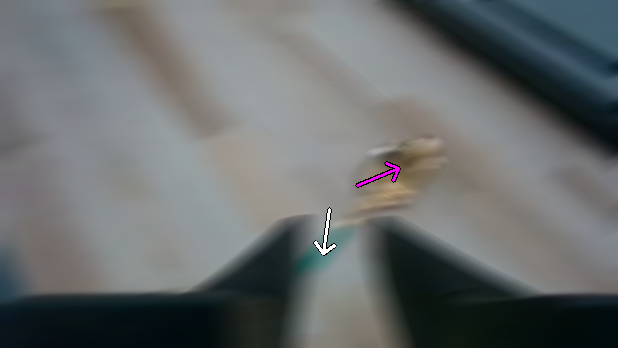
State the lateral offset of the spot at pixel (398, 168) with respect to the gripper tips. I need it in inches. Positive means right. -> +1.8
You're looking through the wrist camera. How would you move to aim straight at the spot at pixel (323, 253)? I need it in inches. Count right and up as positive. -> (-0.1, -2.1)
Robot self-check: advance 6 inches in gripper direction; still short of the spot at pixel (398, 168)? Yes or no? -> No.
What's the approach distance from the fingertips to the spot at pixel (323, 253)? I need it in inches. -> 2.5
